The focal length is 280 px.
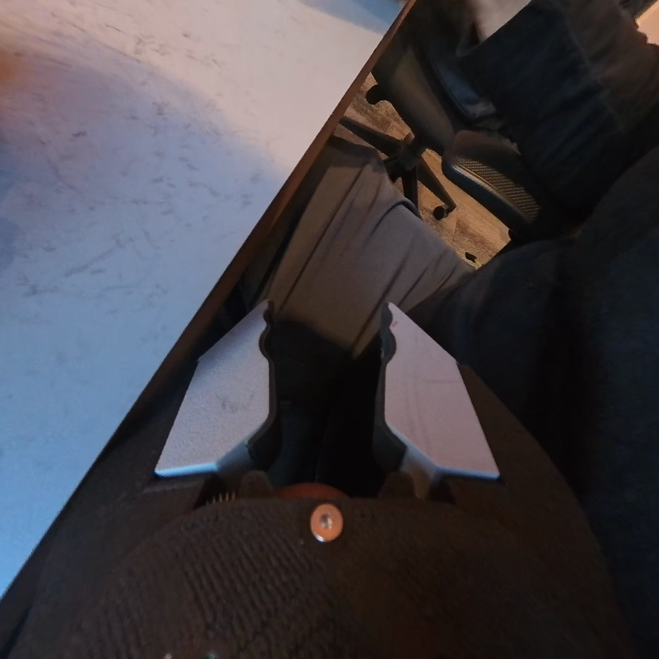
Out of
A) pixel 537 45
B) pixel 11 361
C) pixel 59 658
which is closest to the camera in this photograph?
pixel 59 658

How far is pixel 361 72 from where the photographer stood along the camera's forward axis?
16.9 centimetres

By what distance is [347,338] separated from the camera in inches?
7.82

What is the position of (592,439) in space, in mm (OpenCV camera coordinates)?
(108, 45, 114)

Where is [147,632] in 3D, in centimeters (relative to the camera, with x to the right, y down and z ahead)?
(-2.5, 4.2, 3.8)

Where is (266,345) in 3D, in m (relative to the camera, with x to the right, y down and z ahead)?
(-0.024, 0.006, 0.103)

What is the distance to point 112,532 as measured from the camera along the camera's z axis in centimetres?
5.2

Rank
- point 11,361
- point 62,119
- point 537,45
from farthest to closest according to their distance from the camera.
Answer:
point 537,45
point 62,119
point 11,361

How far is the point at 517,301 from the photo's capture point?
0.173 metres

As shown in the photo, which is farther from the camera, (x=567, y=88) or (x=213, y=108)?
(x=567, y=88)

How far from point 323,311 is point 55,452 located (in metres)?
0.152

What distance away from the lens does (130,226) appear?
0.083 metres

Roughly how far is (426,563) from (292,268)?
172mm

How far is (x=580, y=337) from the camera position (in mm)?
135

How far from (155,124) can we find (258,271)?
0.286ft

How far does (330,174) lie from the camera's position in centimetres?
22.8

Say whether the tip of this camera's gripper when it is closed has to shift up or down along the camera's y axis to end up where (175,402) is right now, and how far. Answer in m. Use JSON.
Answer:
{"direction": "down", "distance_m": 0.035}

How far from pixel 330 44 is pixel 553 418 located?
231 millimetres

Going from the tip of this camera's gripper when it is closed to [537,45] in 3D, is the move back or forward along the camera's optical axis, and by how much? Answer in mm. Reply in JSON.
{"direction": "forward", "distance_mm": 71}

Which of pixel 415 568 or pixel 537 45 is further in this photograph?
pixel 537 45

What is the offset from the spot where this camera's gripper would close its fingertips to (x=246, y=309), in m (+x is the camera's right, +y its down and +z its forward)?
(-0.049, 0.003, 0.013)

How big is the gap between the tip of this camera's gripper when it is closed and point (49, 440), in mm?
117

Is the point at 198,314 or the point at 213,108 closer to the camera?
the point at 198,314

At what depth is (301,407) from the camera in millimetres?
171

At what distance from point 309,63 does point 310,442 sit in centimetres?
20.8

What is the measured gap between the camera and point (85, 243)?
76mm
